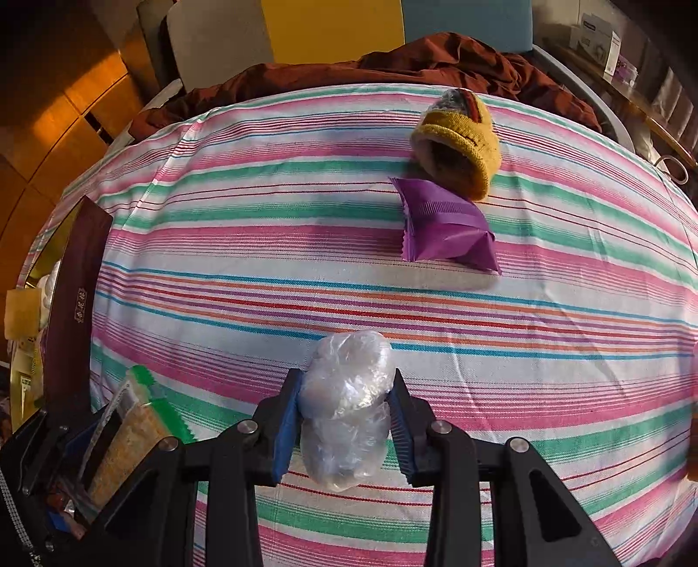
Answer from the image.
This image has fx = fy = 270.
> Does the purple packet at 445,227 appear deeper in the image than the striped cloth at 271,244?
no
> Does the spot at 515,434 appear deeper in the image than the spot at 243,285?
no
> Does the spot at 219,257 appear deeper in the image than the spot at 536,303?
yes
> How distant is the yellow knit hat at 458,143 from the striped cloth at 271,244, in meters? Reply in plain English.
About 0.132 m.
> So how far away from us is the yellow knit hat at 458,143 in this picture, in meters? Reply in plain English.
0.127 m.
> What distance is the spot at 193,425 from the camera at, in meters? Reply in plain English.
0.128 m or so.
